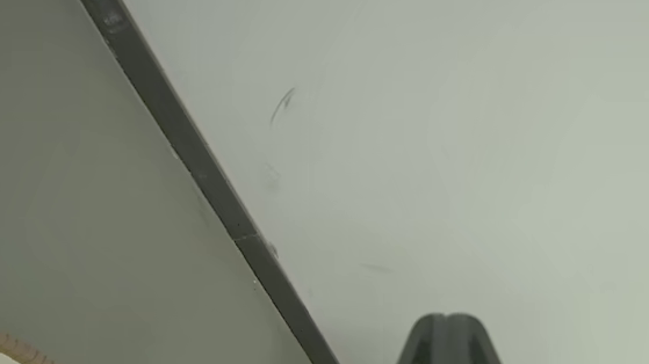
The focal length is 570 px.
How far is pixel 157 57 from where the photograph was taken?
82.6cm

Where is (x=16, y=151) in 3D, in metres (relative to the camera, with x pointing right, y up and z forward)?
(-0.310, 0.027, 0.673)

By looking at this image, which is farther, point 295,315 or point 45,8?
point 295,315

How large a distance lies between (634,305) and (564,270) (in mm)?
121

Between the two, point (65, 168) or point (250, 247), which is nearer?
point (65, 168)

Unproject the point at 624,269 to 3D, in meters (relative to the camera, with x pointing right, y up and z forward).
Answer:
(0.420, -0.116, 0.733)

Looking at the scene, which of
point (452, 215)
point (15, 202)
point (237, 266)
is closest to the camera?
point (15, 202)

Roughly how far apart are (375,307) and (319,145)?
276 mm

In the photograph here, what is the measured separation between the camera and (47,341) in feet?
2.066

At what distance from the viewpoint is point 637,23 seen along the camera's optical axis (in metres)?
0.619

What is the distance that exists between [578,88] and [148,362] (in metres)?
0.629

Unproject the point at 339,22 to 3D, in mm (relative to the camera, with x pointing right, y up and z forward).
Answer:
(22, 187, 730)

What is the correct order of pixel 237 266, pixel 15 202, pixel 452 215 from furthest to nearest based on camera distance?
pixel 237 266 > pixel 452 215 > pixel 15 202

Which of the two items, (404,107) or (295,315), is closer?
(404,107)

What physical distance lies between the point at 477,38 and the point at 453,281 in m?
0.349

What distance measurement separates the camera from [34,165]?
0.686 m

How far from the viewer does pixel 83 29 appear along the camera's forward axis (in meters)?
0.803

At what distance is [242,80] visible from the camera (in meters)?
0.803

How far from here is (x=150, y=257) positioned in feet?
2.603

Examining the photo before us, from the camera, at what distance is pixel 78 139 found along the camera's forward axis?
74.9 centimetres

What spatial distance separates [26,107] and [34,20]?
0.108 m

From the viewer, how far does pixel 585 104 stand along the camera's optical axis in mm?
671

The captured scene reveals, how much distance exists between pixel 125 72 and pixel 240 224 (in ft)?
0.810
